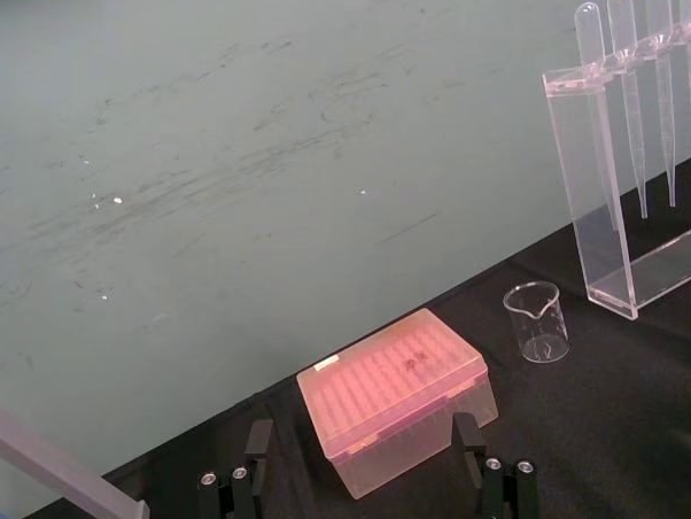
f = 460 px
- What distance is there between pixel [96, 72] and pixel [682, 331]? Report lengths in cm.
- 61.9 cm
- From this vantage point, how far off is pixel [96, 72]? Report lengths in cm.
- 52.5 cm
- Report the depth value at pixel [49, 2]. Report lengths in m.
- 0.496 m
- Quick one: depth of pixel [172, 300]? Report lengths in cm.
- 62.7 cm
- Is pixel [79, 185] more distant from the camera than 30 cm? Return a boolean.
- true
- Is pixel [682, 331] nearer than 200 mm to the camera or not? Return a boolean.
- false
